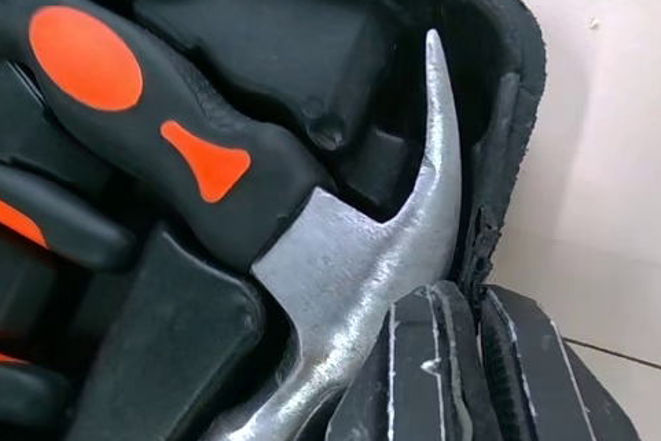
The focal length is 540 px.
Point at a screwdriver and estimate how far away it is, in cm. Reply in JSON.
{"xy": [237, 175], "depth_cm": 10.8}
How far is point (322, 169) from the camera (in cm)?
10.8
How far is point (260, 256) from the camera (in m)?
0.106
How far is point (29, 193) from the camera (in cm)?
11.9
